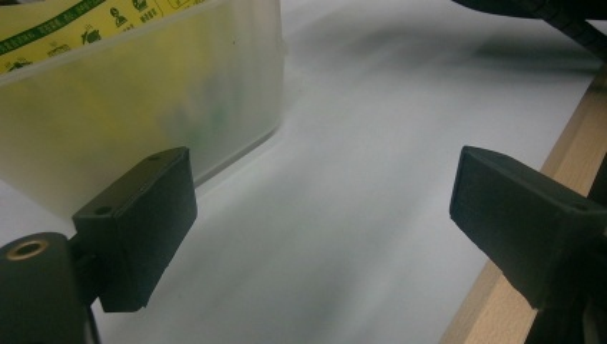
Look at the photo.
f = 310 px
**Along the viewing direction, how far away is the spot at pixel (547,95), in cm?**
About 22.2 centimetres from the camera.

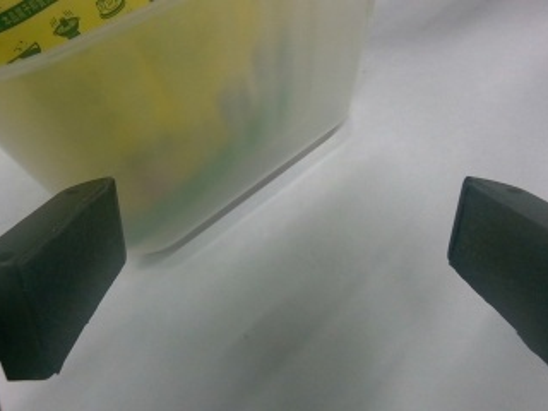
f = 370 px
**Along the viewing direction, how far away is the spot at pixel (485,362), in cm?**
About 11.5 centimetres from the camera.

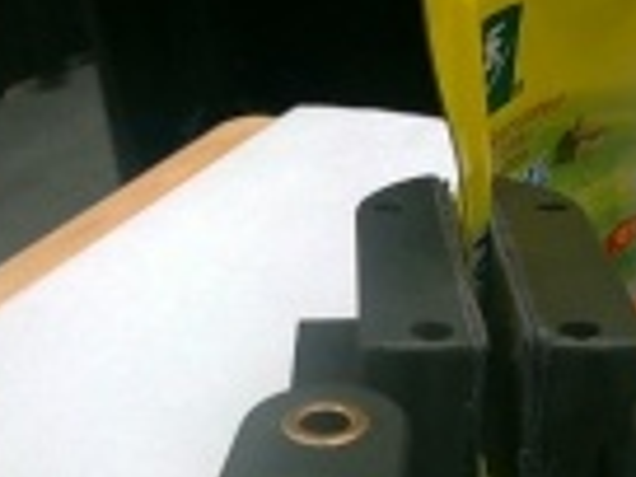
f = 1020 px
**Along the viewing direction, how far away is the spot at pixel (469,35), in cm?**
About 10.0 centimetres from the camera.

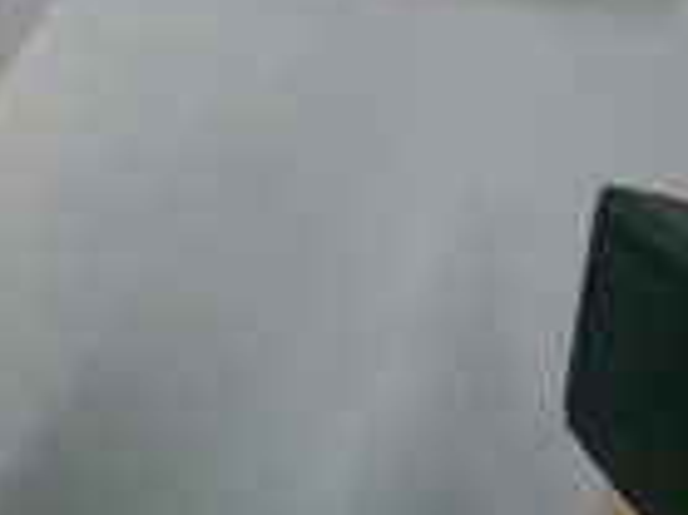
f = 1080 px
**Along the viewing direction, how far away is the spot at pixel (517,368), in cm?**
About 13.5 centimetres from the camera.

